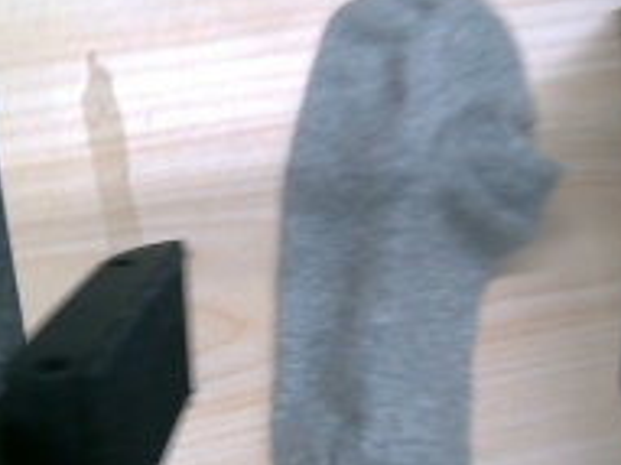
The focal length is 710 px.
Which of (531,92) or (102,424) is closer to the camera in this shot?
(102,424)

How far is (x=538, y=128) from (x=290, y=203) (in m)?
0.074

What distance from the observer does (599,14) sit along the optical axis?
0.205 meters

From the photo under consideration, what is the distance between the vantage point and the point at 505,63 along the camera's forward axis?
0.653 feet

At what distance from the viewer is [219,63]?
0.677ft

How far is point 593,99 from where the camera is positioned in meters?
0.202

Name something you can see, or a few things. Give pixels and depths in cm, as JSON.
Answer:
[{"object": "worktop", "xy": [167, 69], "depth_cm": 20.6}, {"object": "grey sock", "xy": [401, 248], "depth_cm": 18.1}]

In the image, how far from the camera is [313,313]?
0.192m

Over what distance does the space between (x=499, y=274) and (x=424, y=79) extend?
2.28 inches

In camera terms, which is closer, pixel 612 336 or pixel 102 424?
pixel 102 424

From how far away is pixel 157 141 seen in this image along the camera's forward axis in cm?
20.4

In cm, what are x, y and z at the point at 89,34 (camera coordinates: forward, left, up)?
(20.8, 6.1, 5.5)

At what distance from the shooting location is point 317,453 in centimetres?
18.2

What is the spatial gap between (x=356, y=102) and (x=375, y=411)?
82 mm

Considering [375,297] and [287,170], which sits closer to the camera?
[375,297]

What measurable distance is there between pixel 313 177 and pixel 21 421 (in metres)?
0.132

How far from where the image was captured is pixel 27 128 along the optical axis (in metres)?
0.206

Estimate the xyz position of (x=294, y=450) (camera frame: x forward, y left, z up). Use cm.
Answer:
(18.8, 0.4, -5.9)
